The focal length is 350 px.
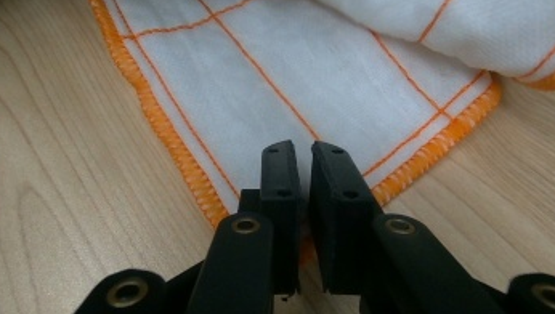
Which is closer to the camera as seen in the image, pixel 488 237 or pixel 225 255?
pixel 225 255

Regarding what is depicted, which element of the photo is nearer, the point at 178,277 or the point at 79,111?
the point at 178,277

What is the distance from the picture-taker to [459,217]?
0.115m

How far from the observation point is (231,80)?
0.133 metres

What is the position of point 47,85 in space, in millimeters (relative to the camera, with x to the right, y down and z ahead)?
(-86, -27, 127)

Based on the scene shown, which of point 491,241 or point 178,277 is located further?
point 491,241

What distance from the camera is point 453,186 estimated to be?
0.120 m

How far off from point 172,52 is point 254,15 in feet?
0.129

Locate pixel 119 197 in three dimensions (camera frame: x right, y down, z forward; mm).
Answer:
(-51, 13, 110)

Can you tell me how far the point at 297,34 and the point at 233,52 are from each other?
2.9cm

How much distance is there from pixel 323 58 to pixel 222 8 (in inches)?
1.97

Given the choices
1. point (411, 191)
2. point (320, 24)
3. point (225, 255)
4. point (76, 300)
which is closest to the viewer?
point (225, 255)

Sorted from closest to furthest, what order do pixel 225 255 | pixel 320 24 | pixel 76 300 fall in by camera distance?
1. pixel 225 255
2. pixel 76 300
3. pixel 320 24

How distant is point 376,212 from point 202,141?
6.8cm

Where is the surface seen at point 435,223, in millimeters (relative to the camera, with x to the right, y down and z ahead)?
(51, 21, 113)

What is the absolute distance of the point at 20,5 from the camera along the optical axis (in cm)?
14.4

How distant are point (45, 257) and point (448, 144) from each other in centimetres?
13.6

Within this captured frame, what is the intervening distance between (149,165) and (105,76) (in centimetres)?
4.4

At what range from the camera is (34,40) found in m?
0.136

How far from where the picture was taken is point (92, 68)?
132mm

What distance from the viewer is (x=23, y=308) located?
94 mm

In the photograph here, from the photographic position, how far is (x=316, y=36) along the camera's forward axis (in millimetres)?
147

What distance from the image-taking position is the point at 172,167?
116mm
